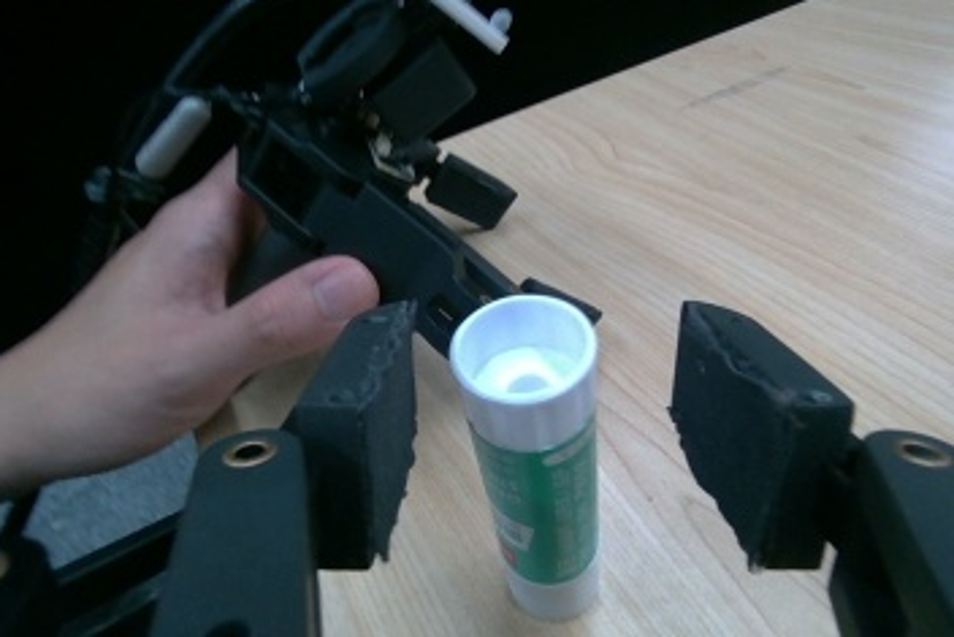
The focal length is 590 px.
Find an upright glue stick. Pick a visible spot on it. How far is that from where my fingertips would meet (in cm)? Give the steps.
Where the fingertips would meet: at (544, 345), depth ≈ 11.2 cm
Upright glue stick: at (532, 445), depth ≈ 10.1 cm
Forward = object depth - fingertip depth = 10.1 - 11.2 = -1.1 cm
Right of the fingertips ≈ -0.3 cm
Down from the fingertips ≈ 1.6 cm
Total distance = √(forward² + right² + down²) = √((-1.1)² + (-0.3)² + 1.6²) = 2.0 cm
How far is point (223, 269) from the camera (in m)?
0.198
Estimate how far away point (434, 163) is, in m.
0.261
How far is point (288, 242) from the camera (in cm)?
18.8
